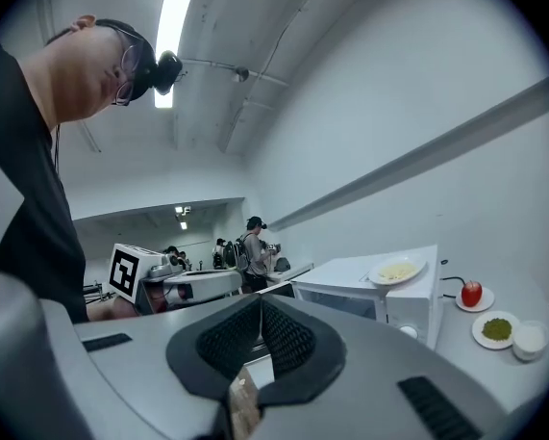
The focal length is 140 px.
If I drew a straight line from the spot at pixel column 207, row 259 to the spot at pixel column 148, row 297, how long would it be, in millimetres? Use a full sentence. The spot at pixel column 148, row 297 lies at a distance from the spot at pixel column 207, row 259 of about 5303 mm.
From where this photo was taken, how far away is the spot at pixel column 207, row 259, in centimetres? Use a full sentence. The distance between the lens and the spot at pixel column 207, row 259 is 475.5 cm.
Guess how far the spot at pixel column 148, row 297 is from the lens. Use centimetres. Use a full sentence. The camera sees the spot at pixel column 148, row 297 at a depth of 12.9 cm.
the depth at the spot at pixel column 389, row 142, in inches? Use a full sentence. The spot at pixel column 389, row 142 appears at a camera distance of 35.2 in.
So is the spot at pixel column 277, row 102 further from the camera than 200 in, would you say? no
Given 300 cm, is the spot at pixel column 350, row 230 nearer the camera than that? yes
